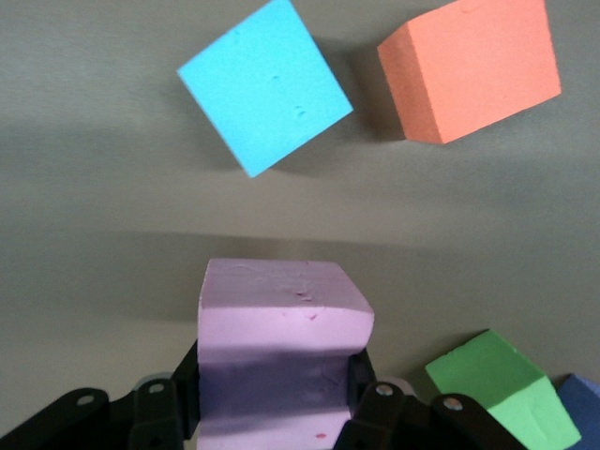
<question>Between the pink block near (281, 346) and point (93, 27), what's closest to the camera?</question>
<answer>The pink block near (281, 346)</answer>
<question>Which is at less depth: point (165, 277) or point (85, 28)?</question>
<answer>Point (85, 28)</answer>
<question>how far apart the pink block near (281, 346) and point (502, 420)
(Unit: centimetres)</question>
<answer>18.4 cm</answer>
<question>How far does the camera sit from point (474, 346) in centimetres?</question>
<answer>27.1 cm</answer>
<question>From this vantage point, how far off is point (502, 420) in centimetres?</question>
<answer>22.8 cm</answer>
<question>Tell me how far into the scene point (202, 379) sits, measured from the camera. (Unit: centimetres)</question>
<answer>12.8 cm</answer>
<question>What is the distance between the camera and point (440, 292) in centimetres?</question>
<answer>26.8 cm</answer>
